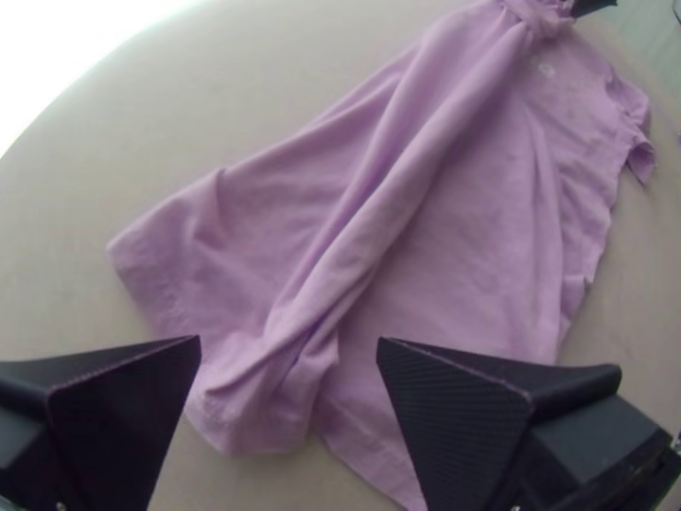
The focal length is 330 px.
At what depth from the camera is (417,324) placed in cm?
17.0

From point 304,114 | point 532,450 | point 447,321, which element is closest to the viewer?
point 532,450

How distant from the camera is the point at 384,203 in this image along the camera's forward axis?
166mm

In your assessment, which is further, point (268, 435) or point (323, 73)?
point (323, 73)

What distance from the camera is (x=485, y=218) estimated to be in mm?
193

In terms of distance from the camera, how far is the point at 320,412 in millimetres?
151

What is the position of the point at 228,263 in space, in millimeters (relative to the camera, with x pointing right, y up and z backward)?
(-58, -4, -163)

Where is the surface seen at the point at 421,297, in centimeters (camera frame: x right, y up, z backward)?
(4.5, -2.3, -17.5)

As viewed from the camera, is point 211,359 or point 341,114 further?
point 341,114

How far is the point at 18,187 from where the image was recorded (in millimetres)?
163

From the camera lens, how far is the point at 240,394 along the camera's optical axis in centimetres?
13.0

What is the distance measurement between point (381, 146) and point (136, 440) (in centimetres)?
18.3

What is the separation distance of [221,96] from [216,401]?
7.71 inches

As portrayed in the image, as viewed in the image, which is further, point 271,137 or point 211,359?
point 271,137

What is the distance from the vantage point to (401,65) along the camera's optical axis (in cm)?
22.4

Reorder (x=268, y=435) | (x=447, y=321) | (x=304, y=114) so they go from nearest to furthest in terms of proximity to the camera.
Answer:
(x=268, y=435) → (x=447, y=321) → (x=304, y=114)

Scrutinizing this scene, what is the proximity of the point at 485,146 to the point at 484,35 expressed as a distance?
13.3 centimetres

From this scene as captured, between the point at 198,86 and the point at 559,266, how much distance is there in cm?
28.8

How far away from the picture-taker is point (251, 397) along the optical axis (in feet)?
0.430

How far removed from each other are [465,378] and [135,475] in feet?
0.277

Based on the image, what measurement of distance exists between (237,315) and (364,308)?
0.065 m

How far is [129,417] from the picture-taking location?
2.26 inches

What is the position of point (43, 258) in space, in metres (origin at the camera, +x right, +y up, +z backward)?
(-0.199, -0.001, -0.152)
